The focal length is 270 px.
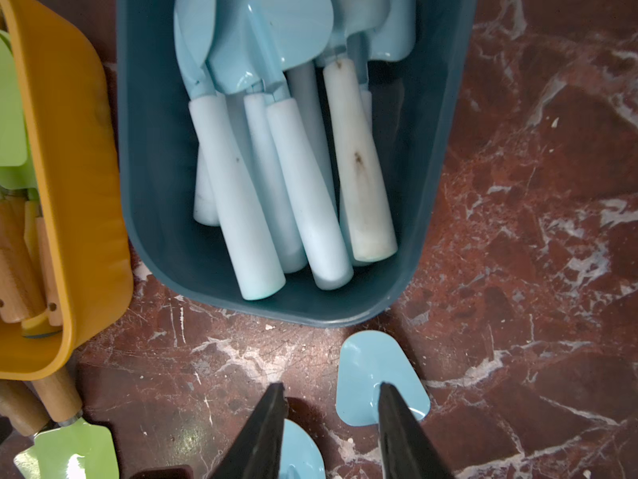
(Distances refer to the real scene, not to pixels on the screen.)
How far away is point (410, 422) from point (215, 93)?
0.162 m

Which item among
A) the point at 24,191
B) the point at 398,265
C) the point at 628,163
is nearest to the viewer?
the point at 398,265

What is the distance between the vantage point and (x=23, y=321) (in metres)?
0.201

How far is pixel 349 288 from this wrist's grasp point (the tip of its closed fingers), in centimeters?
7.5

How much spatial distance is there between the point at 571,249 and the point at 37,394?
496 mm

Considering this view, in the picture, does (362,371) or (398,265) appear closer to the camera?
(398,265)

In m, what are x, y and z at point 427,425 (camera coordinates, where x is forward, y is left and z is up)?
(0.219, -0.091, -0.145)

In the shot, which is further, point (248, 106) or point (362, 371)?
point (362, 371)

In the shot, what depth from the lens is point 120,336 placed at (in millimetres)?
259

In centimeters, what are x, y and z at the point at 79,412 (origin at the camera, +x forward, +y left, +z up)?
(27.3, 23.4, -15.9)

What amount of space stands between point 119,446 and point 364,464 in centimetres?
25.0

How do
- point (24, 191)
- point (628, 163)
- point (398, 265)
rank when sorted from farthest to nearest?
1. point (24, 191)
2. point (628, 163)
3. point (398, 265)

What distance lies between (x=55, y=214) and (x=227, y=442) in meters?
0.225

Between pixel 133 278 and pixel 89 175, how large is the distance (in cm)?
9.0

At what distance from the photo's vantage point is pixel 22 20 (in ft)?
0.510

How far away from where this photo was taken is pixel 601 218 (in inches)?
6.72

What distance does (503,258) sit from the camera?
186mm

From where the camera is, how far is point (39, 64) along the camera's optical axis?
0.163 metres

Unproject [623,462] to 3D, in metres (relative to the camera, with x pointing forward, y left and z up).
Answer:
(0.196, -0.235, -0.160)

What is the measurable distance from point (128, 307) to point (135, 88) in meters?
0.184

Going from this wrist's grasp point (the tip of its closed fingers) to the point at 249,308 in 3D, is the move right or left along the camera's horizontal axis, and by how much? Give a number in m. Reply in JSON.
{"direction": "left", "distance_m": 0.044}

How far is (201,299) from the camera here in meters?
0.159

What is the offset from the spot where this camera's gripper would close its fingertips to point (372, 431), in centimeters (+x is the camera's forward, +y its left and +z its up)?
(13.5, -4.2, -10.4)

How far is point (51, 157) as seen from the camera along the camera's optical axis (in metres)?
0.169

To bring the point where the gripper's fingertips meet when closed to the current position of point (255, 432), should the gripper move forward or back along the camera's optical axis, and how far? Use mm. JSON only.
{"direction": "back", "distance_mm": 24}

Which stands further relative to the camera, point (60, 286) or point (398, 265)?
point (60, 286)

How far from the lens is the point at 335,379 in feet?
0.746
